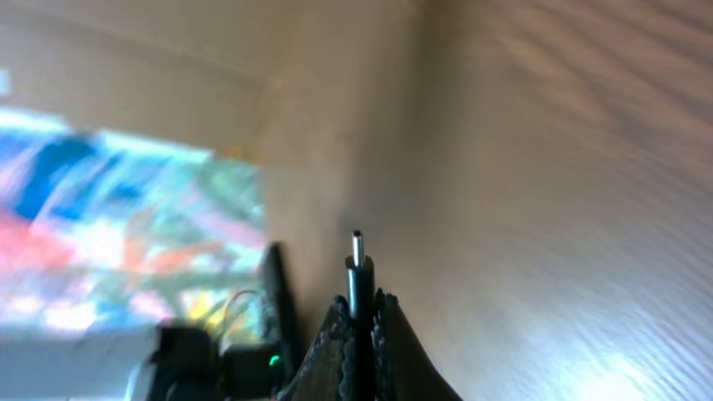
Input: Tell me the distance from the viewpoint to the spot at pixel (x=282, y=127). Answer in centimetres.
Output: 69.6 centimetres
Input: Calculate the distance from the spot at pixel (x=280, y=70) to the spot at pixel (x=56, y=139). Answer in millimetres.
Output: 508 millimetres
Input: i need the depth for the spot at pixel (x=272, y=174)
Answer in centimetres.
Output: 71.5 centimetres
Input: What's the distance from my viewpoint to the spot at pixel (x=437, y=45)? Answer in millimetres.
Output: 297 millimetres
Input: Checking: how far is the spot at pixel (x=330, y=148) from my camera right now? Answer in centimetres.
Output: 46.9 centimetres
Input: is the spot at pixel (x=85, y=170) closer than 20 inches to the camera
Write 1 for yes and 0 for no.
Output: 0
